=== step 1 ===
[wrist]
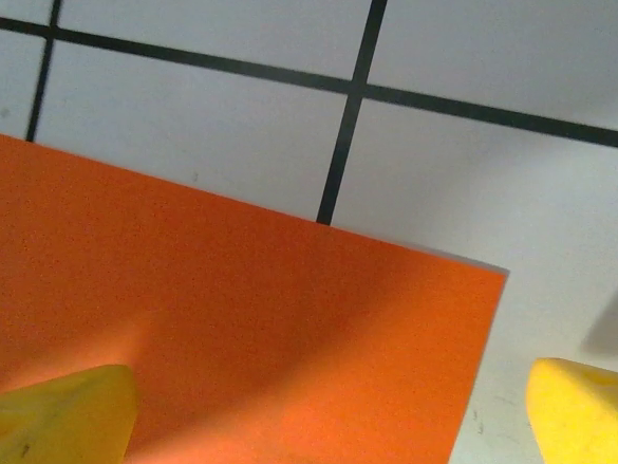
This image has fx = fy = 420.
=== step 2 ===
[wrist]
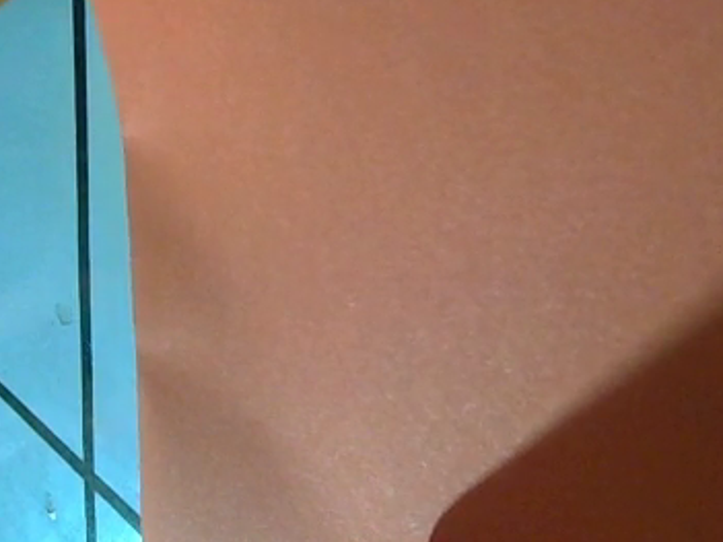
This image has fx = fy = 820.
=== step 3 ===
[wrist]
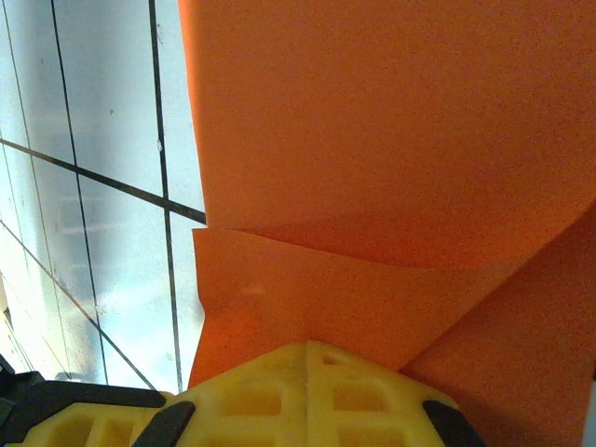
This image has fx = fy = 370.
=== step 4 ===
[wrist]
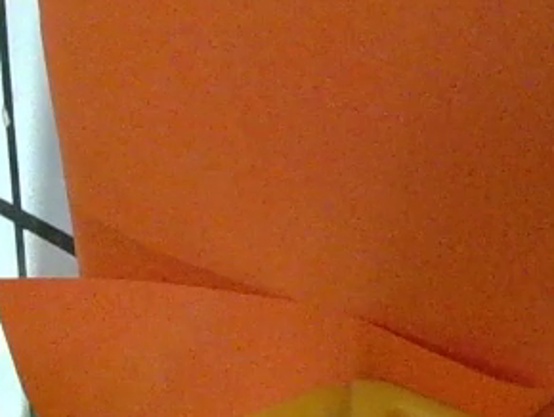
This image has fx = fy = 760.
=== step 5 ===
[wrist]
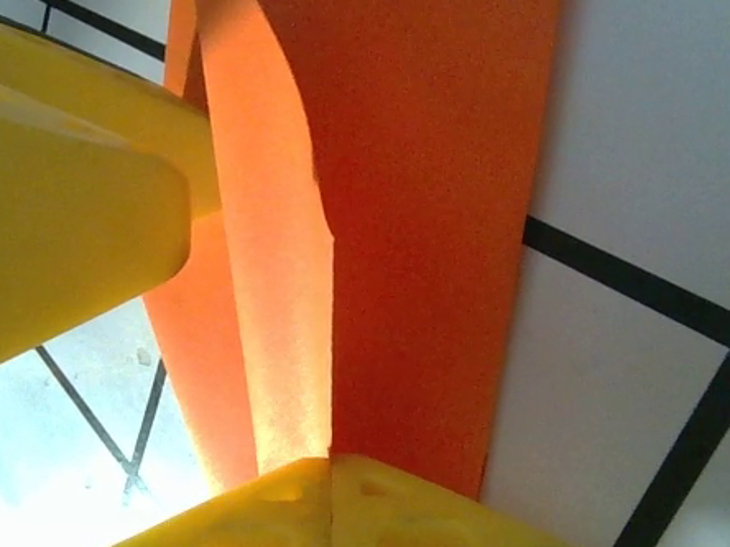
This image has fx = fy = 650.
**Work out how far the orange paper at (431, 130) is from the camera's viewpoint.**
approximately 9.9 cm

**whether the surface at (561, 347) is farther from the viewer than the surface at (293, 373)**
no

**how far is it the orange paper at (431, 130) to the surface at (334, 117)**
approximately 1.8 cm

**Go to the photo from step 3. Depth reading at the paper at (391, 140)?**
approximately 6.7 cm

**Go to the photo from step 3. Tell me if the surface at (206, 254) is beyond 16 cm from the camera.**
no

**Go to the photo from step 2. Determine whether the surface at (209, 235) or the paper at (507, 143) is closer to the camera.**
the paper at (507, 143)

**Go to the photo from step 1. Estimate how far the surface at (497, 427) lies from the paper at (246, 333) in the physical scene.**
approximately 6.8 cm

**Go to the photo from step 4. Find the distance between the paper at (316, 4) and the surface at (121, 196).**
approximately 5.3 cm

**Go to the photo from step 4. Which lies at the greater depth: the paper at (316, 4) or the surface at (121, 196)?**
the surface at (121, 196)

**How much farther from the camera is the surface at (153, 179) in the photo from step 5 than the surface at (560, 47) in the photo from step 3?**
2.8 cm

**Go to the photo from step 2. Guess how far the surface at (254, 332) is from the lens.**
approximately 10.6 cm

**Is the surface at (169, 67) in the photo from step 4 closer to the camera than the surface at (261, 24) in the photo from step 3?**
no

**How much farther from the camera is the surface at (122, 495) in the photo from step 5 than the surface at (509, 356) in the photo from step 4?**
8.8 cm

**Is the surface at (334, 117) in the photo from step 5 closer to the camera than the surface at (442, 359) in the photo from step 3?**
no

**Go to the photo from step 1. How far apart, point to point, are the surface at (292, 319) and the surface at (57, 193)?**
approximately 8.5 cm

